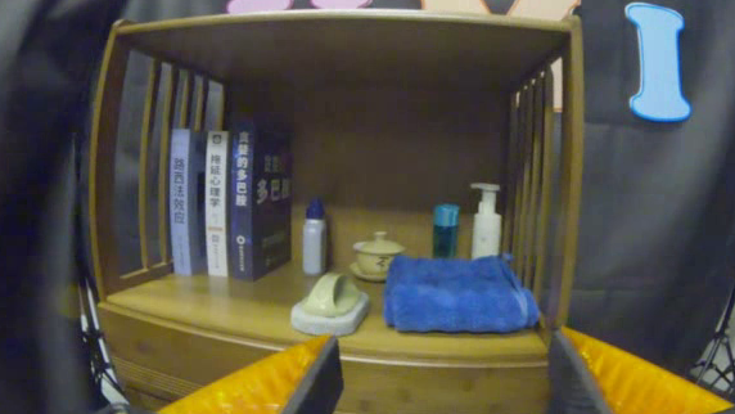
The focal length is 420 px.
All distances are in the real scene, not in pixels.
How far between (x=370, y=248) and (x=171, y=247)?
0.337m

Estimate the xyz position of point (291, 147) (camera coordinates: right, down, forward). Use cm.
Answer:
(-15.0, -12.9, 79.5)

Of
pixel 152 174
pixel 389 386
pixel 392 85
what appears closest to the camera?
pixel 389 386

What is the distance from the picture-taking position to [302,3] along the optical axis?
79.4 centimetres

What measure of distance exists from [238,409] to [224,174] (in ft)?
1.955

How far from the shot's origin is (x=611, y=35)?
0.737 meters

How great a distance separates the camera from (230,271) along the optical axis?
26.33 inches

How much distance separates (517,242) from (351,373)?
352 mm

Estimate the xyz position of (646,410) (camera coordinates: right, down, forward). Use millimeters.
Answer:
(67, 62, 77)

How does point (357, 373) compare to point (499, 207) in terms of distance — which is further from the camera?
point (499, 207)

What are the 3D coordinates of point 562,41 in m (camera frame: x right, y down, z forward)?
(0.218, -0.219, 0.411)

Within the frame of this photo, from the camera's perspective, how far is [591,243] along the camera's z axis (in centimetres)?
79.4

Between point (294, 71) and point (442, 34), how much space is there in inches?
12.14

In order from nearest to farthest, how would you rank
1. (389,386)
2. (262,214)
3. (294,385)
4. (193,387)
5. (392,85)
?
(294,385) < (389,386) < (193,387) < (262,214) < (392,85)

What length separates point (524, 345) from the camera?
0.430 meters

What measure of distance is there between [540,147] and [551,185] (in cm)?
7.9

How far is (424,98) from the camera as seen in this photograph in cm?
76.4

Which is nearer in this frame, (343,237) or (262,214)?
(262,214)

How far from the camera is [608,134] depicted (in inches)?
30.26

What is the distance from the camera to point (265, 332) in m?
0.464

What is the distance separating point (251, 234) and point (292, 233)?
172mm

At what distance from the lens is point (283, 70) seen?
676 mm
